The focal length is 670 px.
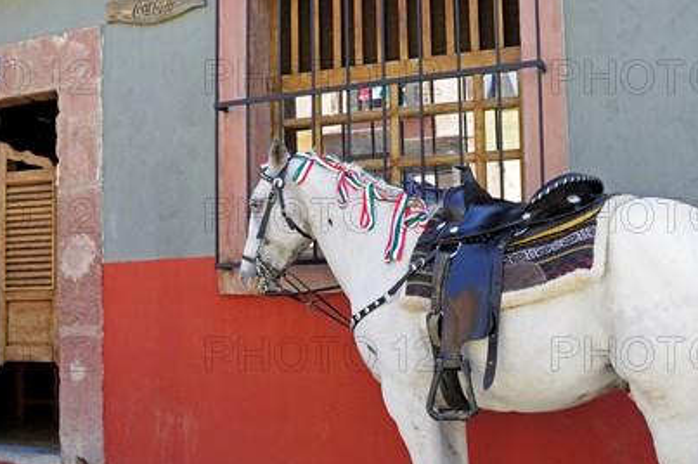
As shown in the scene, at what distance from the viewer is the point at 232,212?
161 inches

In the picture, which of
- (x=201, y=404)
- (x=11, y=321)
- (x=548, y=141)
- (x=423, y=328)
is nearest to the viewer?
(x=423, y=328)

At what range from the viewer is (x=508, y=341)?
2546 mm

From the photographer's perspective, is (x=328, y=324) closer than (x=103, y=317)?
Yes

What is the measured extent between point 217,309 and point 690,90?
9.35 feet

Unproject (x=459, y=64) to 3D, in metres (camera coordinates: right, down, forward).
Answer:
(0.60, -0.89, 3.63)

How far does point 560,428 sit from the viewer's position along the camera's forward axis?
10.6ft

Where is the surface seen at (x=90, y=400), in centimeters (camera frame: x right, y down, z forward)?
(-171, 113, 450)

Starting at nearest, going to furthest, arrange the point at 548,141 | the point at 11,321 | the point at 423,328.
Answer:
the point at 423,328, the point at 548,141, the point at 11,321

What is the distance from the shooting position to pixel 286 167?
3.19 metres

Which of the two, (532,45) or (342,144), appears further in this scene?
(342,144)

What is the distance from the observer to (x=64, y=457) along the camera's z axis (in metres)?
4.57

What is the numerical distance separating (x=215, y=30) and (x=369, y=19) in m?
0.96

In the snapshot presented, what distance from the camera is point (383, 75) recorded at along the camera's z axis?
12.5 ft

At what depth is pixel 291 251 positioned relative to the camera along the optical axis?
3.24 meters

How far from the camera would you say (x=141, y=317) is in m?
4.40

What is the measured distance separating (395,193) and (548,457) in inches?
59.5

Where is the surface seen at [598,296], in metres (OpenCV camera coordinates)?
(0.91, 0.24, 2.41)

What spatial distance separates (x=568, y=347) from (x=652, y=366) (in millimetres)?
296

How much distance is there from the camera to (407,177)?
13.1ft

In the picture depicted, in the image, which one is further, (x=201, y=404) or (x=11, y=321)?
(x=11, y=321)

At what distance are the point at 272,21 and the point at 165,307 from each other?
1965 millimetres

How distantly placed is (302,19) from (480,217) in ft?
7.64
